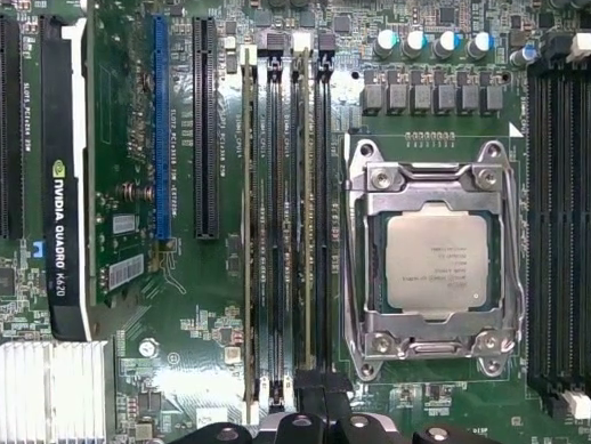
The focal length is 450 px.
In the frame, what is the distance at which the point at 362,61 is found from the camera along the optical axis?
0.193 meters

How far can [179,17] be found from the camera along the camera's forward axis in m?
0.189

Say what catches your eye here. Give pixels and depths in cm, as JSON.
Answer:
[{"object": "similar stick", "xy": [248, 223], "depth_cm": 18.2}, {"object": "CPU socket", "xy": [437, 263], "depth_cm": 18.9}, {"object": "finned heatsink", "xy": [49, 392], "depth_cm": 18.0}, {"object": "graphics card", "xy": [64, 166], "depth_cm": 12.0}]

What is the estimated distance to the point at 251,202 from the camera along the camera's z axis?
191 millimetres

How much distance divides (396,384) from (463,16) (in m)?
0.163

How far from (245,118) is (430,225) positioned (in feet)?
0.288

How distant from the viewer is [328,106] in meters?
0.190

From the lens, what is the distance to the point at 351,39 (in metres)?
0.193

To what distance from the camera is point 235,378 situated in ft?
0.634

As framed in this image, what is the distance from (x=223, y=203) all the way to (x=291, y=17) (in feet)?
0.277

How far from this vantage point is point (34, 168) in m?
0.186

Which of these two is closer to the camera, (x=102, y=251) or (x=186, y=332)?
(x=102, y=251)

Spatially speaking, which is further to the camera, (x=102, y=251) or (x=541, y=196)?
(x=541, y=196)

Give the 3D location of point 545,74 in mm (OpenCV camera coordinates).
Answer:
(107, -63, 192)

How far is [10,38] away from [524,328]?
0.249 m

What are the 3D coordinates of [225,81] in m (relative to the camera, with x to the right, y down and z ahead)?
(-0.030, -0.059, 0.190)

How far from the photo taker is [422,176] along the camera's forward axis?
19.1 centimetres
